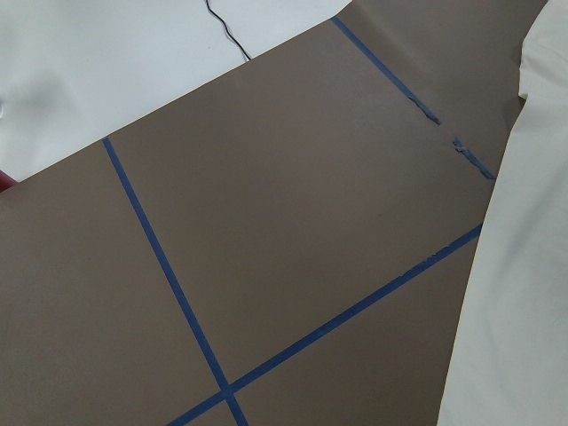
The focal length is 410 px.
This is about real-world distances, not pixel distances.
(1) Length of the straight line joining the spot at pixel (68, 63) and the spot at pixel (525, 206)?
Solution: ~84.7 centimetres
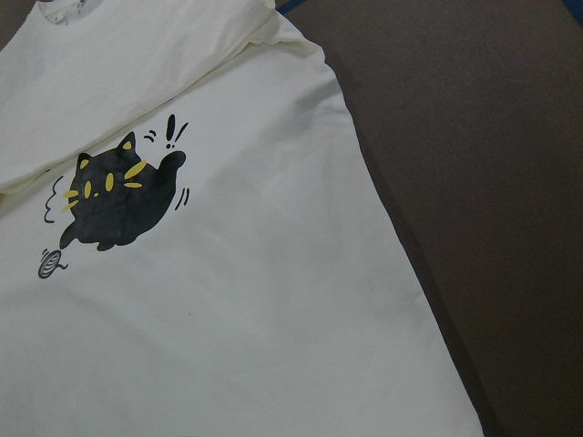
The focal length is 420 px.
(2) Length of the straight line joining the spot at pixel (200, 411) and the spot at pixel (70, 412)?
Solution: ~13.5 centimetres
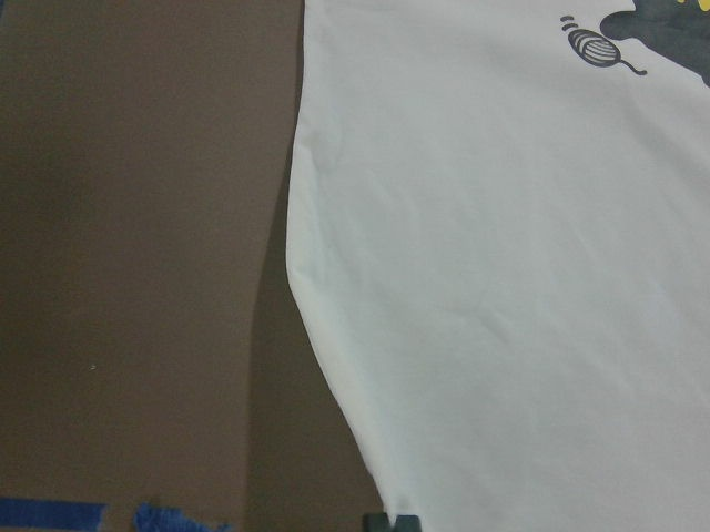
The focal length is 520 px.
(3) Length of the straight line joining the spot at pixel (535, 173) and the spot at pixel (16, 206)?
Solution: ~24.4 centimetres
